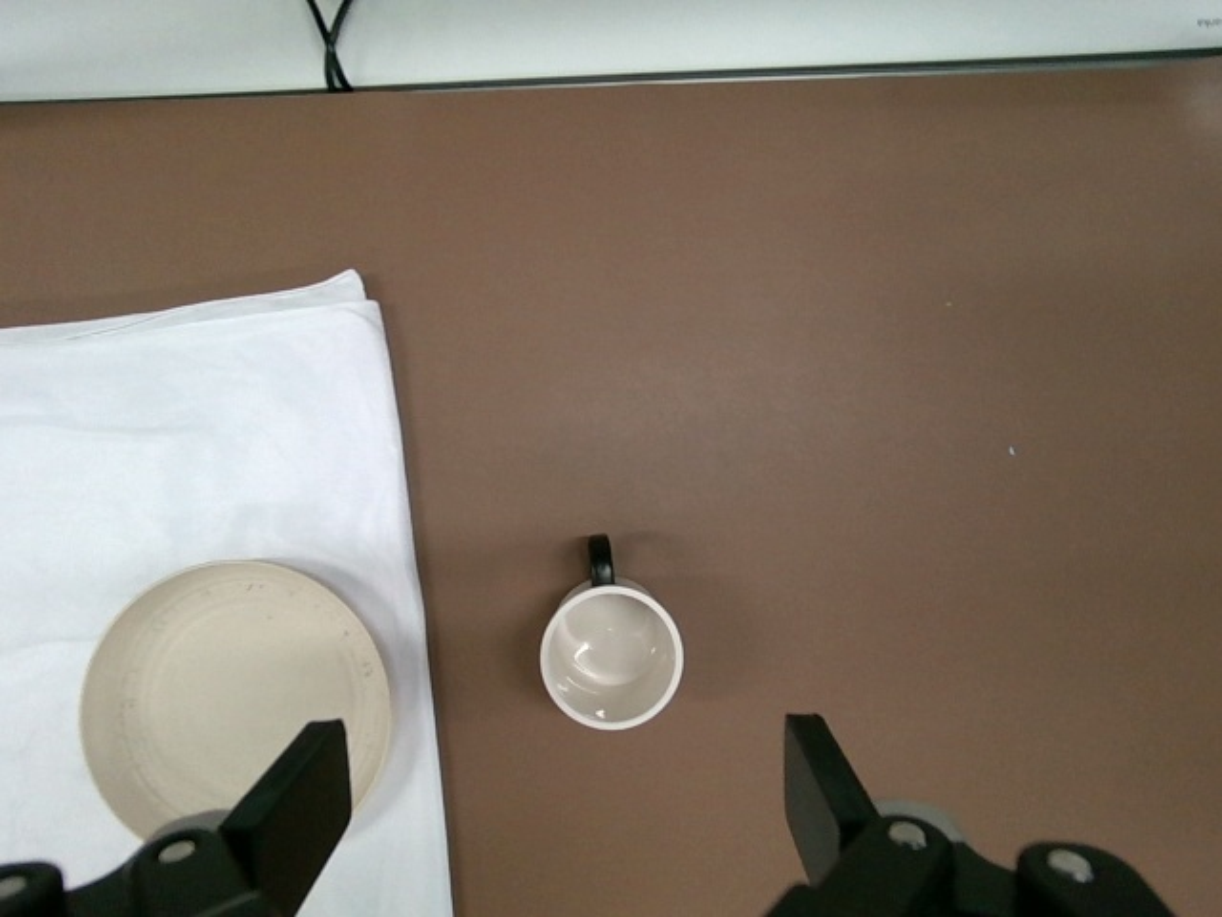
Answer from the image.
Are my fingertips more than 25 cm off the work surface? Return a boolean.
True.
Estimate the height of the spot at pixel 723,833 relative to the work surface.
About 0.0 cm.
